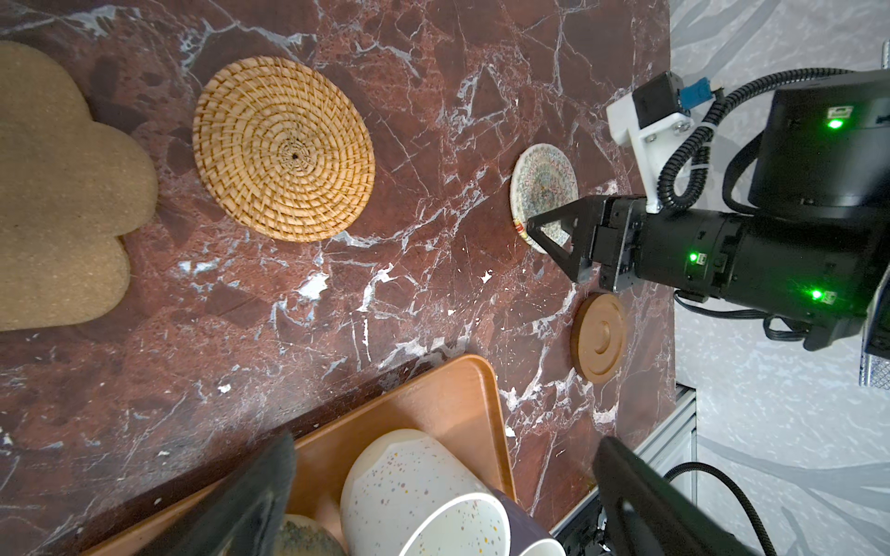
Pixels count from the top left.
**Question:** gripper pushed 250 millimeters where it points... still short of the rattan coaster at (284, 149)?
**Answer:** no

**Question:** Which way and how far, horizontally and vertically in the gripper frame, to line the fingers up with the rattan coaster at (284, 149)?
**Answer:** left: 0.099 meters and up: 0.066 meters

